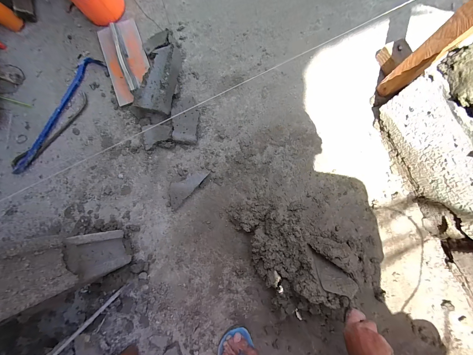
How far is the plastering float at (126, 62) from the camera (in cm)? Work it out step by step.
Edge pixels: (109, 24), (133, 101)
Actual size ≈ 25.9 cm
Size in pixels = sqrt((133 - 109)^2 + (101 - 24)^2) = 81 px
Focal length ≈ 220 px
Depth = focal length * actual size / size in pixels = 220 * 25.9 / 81 = 70.3 cm
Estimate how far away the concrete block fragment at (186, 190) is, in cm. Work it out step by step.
Edge pixels: (208, 171), (172, 210)
Actual size ≈ 15.5 cm
Size in pixels = sqrt((208 - 172)^2 + (210 - 171)^2) = 53 px
Depth = focal length * actual size / size in pixels = 220 * 15.5 / 53 = 64.3 cm
